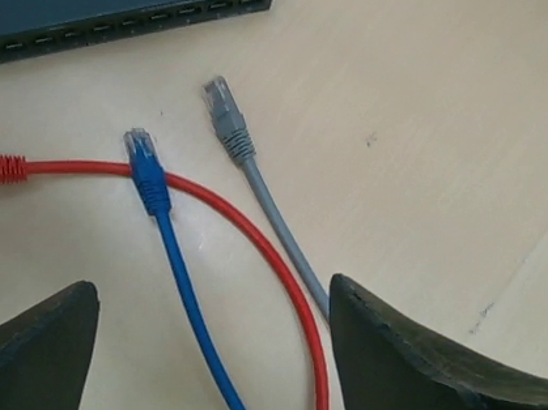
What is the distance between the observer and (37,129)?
24.7 centimetres

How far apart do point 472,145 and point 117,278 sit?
0.639 feet

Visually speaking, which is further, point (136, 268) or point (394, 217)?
point (394, 217)

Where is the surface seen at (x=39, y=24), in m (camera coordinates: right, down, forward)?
(-0.109, -0.084, 0.234)

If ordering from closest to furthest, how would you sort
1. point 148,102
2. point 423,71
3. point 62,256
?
point 62,256
point 148,102
point 423,71

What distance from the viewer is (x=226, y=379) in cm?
22.3

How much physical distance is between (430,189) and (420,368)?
200 mm

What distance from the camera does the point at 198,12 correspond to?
0.854 ft

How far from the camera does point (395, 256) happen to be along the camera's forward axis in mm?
263

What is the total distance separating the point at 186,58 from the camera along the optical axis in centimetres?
26.6

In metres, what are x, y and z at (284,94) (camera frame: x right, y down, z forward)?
(0.005, -0.057, 0.270)

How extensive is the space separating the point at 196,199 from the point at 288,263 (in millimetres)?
55

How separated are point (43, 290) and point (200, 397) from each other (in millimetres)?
89

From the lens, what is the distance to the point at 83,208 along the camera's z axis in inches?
9.59

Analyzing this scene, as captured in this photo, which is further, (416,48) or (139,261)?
(416,48)

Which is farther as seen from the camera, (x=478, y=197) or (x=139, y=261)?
(x=478, y=197)

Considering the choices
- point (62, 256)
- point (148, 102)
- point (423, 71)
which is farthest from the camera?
point (423, 71)

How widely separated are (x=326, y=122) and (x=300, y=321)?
0.102 metres

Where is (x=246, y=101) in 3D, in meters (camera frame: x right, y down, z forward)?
(-0.015, -0.053, 0.267)

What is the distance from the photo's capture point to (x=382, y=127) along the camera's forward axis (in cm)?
27.5

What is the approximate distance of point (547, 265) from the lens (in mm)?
274

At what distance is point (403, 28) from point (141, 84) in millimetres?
144

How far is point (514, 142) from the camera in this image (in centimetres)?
28.5
